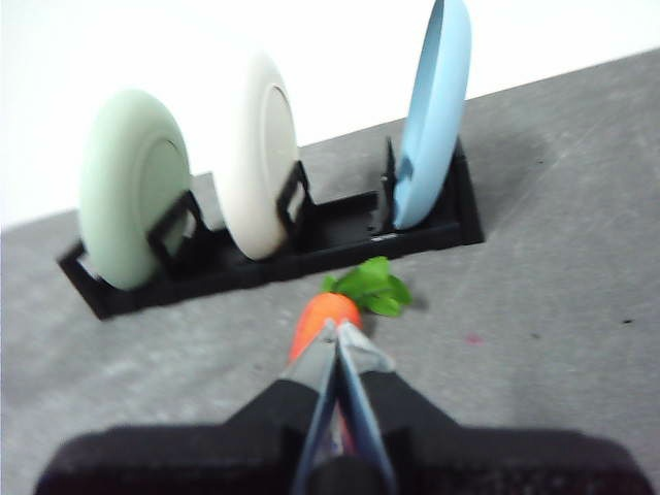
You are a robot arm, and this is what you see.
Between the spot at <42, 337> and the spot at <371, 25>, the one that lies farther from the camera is the spot at <371, 25>.
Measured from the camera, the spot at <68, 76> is 757 mm away.
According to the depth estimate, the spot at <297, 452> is 70 mm from the camera.
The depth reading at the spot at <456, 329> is 313 mm.
